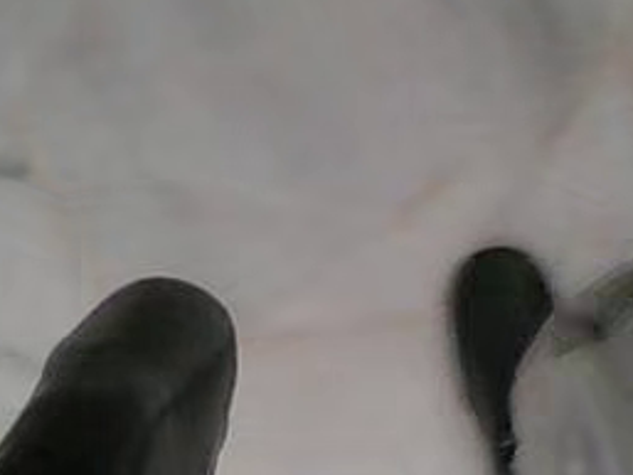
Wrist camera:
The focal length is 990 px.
Depth of point (454,104) from the viewer?
604 millimetres
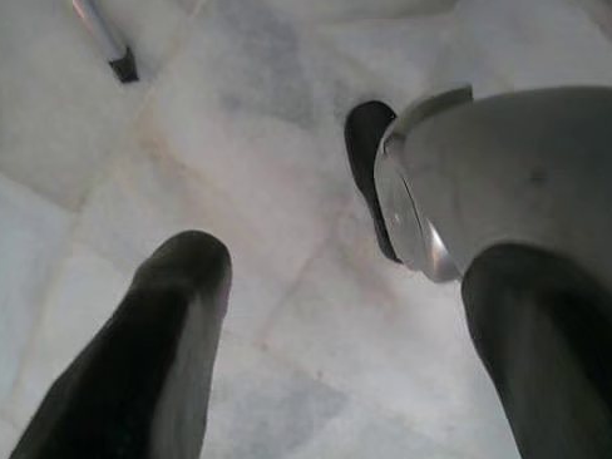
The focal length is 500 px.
Depth of point (191,311) from the viewer?
75 millimetres
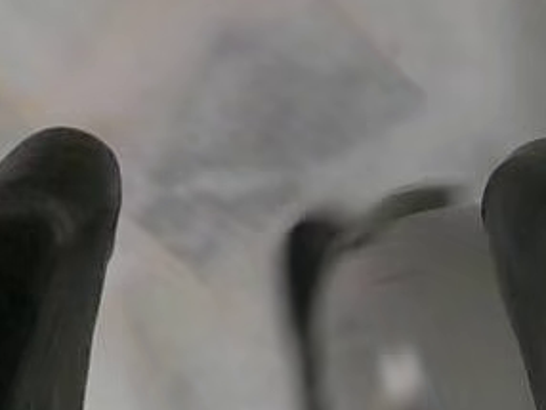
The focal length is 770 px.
Depth of point (279,153) from the viewer?
634 millimetres
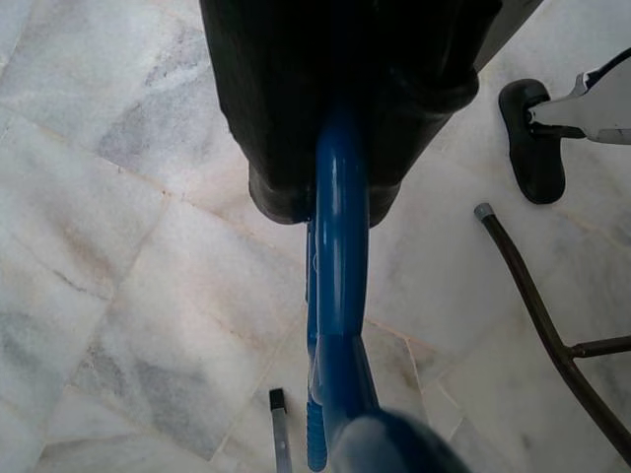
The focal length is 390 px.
Depth of point (16,323) from the viewer?
618 millimetres
